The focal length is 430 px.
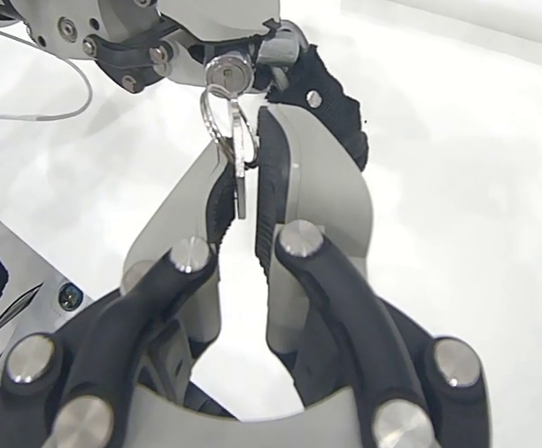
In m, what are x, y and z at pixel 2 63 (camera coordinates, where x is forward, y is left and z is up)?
(0.446, 0.311, 0.181)

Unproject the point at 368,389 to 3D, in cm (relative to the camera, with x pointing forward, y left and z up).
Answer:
(6.9, -1.4, -2.4)

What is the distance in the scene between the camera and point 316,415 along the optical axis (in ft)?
0.226

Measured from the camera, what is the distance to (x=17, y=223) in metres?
0.472

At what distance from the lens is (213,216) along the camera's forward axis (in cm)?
10.5

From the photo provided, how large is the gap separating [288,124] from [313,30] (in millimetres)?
322

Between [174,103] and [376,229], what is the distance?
235mm

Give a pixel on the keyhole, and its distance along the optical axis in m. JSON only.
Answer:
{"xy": [224, 74], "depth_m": 0.151}

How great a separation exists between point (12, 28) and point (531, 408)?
2.131 feet

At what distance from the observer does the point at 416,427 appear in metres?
0.065

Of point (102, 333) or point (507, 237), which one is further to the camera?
point (507, 237)

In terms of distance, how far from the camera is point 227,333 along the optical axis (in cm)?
44.5

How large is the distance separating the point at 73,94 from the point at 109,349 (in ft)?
1.453

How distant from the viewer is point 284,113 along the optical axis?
11.3 cm

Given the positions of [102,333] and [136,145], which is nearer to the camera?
[102,333]

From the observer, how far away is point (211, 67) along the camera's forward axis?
0.494 feet

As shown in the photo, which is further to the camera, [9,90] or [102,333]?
[9,90]

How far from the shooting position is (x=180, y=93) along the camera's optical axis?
417 millimetres
